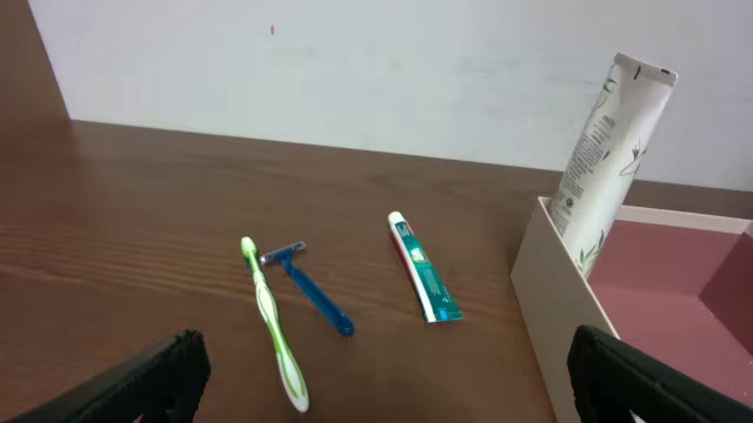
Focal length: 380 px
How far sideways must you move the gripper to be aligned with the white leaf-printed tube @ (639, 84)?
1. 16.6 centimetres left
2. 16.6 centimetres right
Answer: 2. 16.6 centimetres right
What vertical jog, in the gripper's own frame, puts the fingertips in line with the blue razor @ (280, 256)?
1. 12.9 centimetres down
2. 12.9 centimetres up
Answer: 1. 12.9 centimetres down
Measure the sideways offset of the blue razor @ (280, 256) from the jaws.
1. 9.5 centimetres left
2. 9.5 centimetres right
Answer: 1. 9.5 centimetres left
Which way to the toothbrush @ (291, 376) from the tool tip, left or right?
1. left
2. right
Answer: 1. left
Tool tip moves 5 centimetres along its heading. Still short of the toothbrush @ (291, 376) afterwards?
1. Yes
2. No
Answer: 1. Yes
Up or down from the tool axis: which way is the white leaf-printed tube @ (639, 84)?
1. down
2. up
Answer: 2. up
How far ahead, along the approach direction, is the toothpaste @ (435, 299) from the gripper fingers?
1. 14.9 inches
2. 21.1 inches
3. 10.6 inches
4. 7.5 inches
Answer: 4. 7.5 inches
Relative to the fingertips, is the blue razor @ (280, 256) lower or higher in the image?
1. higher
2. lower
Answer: 1. higher
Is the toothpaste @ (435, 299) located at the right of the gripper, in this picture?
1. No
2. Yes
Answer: 2. Yes
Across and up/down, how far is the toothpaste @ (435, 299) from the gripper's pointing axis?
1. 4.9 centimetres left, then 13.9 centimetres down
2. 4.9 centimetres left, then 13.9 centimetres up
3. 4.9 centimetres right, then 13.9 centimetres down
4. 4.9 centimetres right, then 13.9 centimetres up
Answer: 3. 4.9 centimetres right, then 13.9 centimetres down
